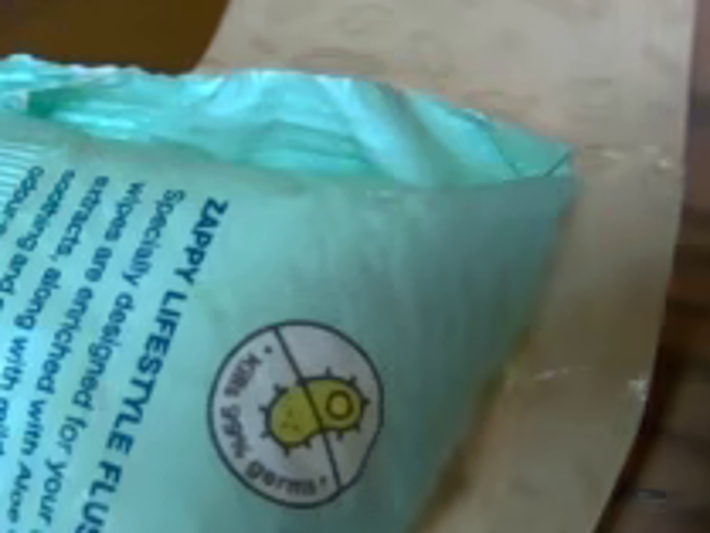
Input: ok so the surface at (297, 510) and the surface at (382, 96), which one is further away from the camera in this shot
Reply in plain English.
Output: The farther one is the surface at (382, 96).
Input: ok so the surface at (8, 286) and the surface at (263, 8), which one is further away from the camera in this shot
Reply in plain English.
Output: The farther one is the surface at (263, 8).
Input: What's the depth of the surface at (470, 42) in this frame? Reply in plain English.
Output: Around 118 millimeters.
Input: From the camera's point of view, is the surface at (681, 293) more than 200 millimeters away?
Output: No
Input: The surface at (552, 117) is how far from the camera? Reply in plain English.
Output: The camera is 115 millimeters from the surface at (552, 117).
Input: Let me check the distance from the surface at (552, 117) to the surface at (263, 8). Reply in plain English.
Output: 34 millimeters
